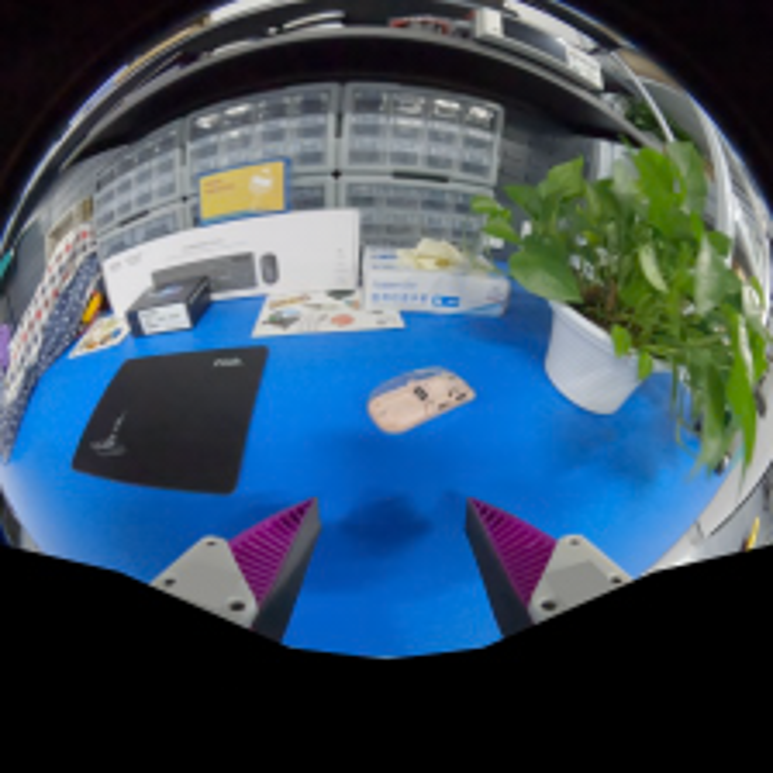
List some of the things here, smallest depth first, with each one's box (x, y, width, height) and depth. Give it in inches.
1. black mouse pad: [72, 349, 197, 144]; 10.1 in
2. beige computer mouse: [369, 369, 107, 66]; 11.4 in
3. yellow box: [200, 159, 90, 65]; 13.6 in
4. small black box: [128, 276, 83, 59]; 14.3 in
5. blue white glove box: [362, 245, 149, 72]; 16.1 in
6. sticker sheet: [252, 290, 152, 48]; 16.7 in
7. clear plastic drawer cabinet: [186, 176, 149, 52]; 16.7 in
8. white keyboard box: [104, 211, 255, 103]; 17.1 in
9. clear plastic drawer cabinet: [338, 176, 152, 76]; 18.6 in

